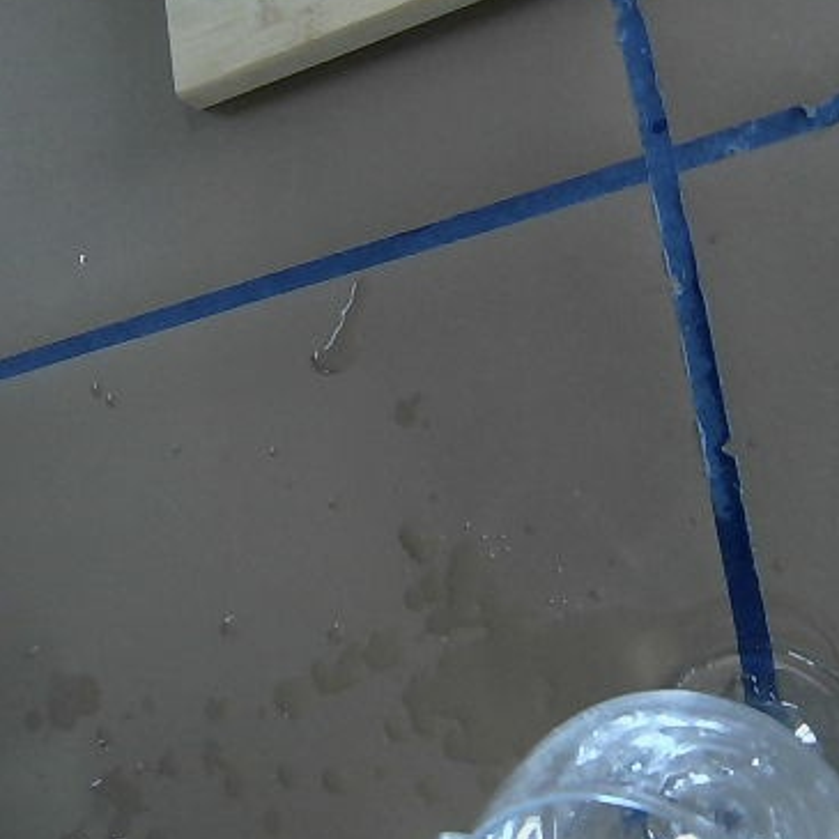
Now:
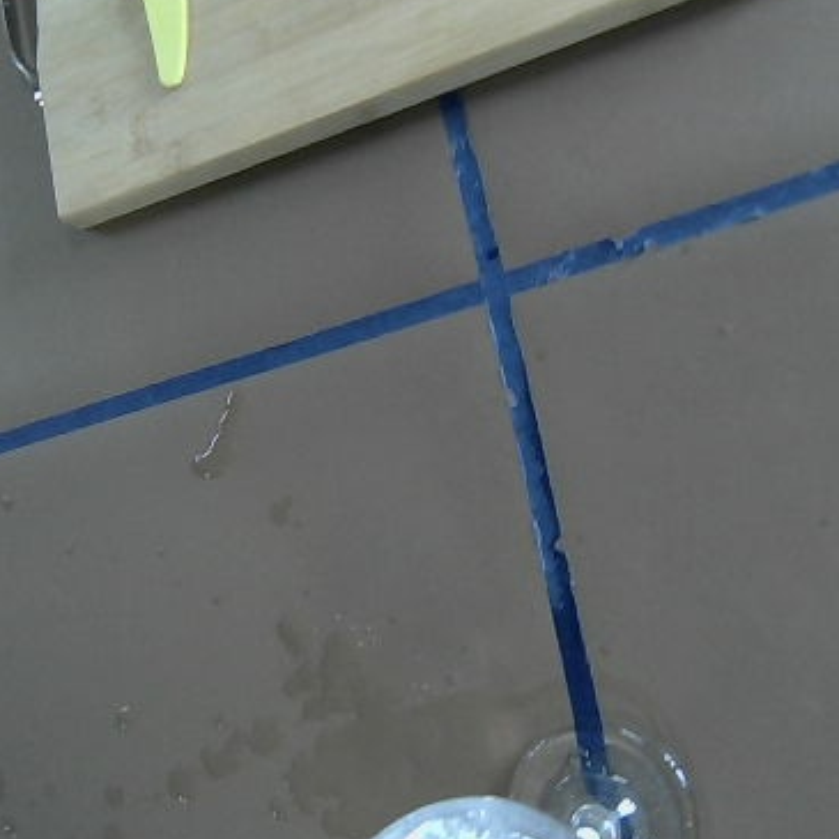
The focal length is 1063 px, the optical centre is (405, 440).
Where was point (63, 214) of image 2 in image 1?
[180, 91]
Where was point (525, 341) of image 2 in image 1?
[694, 222]
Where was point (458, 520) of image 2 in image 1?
[609, 421]
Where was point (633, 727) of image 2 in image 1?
[808, 651]
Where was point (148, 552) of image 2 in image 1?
[261, 453]
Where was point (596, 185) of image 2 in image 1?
[785, 46]
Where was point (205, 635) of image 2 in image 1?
[321, 542]
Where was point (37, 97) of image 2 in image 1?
out of view
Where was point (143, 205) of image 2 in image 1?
[268, 81]
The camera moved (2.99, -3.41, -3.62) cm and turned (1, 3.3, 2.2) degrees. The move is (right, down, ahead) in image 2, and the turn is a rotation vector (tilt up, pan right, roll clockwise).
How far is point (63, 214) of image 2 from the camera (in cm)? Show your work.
Match in image 1: (180, 91)
Lens distortion: small
Without the rotation = (180, 91) rotated by (-1, -3.3, -2.2) degrees = (104, 117)
Disparity in y = 117 - 214 = -97 px
Pixels from centre = 117 - 440 = -323 px
Depth = (focal length · move down - pixels from centre · move ahead) / disparity = (1063 · (-3.41) - (-323) · (-3.62)) / (-97) = (-3624.83 - 1169.26) / (-97) = -4794.09 / (-97) = 49.4 cm
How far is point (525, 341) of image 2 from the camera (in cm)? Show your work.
Match in image 1: (694, 222)
Lens distortion: small
Without the rotation = (694, 222) rotated by (-1, -3.3, -2.2) degrees = (620, 235)
Disparity in y = 235 - 341 = -106 px
Pixels from centre = 235 - 440 = -205 px
Depth = (focal length · move down - pixels from centre · move ahead) / disparity = (1063 · (-3.41) - (-205) · (-3.62)) / (-106) = (-3624.83 - 742.1) / (-106) = -4366.93 / (-106) = 41.2 cm
